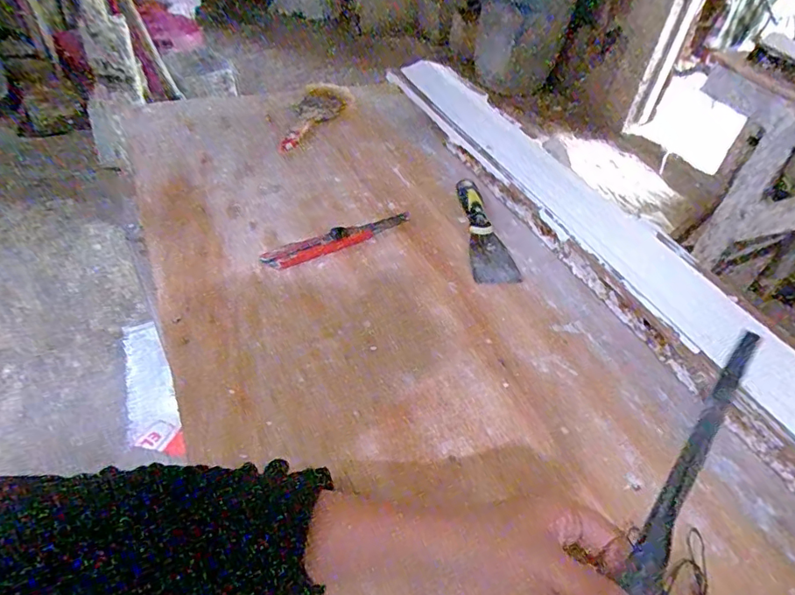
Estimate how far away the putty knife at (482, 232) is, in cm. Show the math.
Opposite edges: (457, 181), (510, 283)
True size parallel to the image plane ≈ 14.5 cm
Apparent size = sqrt((510 - 457)^2 + (283 - 181)^2) = 115 px
Focal length ≈ 500 px
Depth = focal length * true size / apparent size = 500 * 14.5 / 115 = 63.0 cm
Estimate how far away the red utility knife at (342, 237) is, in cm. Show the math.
Opposite edges: (263, 263), (408, 213)
True size parallel to the image plane ≈ 18.7 cm
Apparent size = sqrt((408 - 263)^2 + (263 - 213)^2) = 153 px
Depth = focal length * true size / apparent size = 500 * 18.7 / 153 = 61.1 cm
